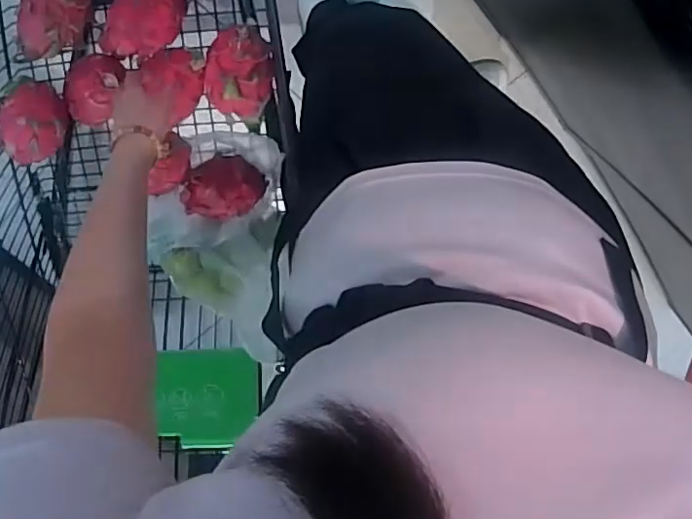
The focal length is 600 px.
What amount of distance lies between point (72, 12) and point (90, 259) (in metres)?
0.38

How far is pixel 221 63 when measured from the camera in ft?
2.17

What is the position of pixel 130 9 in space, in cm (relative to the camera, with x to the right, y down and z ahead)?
(-23.5, -28.0, 59.5)

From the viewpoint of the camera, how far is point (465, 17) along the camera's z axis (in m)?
1.16

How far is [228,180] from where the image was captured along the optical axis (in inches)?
31.00

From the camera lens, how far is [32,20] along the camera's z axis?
1.903 ft

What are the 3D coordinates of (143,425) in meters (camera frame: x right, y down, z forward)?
(-0.110, 0.091, 0.306)

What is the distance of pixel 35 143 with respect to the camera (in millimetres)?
639

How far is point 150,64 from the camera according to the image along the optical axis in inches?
25.42

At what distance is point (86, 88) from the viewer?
2.141 feet

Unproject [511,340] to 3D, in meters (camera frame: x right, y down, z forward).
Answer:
(0.067, 0.032, 0.236)

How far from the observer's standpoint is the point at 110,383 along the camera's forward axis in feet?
1.05

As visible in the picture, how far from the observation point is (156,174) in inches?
30.26
